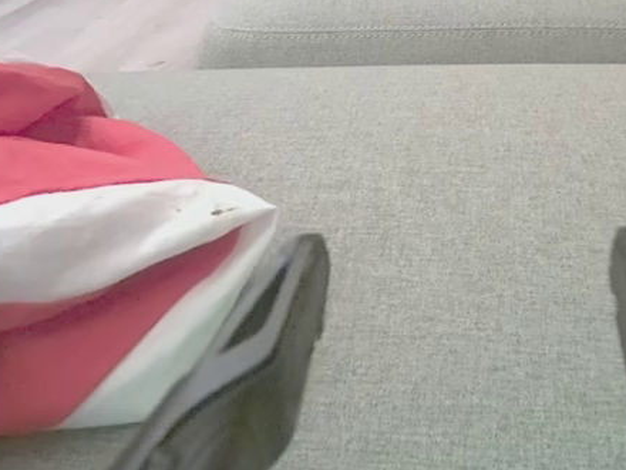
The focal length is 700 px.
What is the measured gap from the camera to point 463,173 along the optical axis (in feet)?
0.982

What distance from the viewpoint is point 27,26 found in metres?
1.932

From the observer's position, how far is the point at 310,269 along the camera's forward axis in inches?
4.06

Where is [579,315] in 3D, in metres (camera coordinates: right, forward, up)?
(0.087, 0.221, -0.027)

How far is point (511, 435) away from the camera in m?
0.192

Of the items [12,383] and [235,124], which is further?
[235,124]

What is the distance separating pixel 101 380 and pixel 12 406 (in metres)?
0.023

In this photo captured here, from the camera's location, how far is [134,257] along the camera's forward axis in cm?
20.9

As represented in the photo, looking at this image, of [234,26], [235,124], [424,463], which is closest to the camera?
[424,463]

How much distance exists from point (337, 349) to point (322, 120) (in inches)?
6.60

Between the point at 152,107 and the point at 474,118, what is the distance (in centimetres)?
17.9

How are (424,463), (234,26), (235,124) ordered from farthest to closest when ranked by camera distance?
(234,26)
(235,124)
(424,463)

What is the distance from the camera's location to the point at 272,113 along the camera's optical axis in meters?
0.381

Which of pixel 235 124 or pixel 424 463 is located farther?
pixel 235 124

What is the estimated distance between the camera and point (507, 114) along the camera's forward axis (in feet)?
1.145

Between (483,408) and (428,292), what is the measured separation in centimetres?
5.1

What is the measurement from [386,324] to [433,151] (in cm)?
11.4

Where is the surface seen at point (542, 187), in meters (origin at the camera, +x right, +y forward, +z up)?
(0.095, 0.282, 0.020)

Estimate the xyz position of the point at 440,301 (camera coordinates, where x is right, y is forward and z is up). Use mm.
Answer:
(43, 237, -23)

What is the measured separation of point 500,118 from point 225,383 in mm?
288

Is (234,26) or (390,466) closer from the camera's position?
(390,466)

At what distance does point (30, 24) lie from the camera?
1.930 meters

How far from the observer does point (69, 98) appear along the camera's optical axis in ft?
0.982
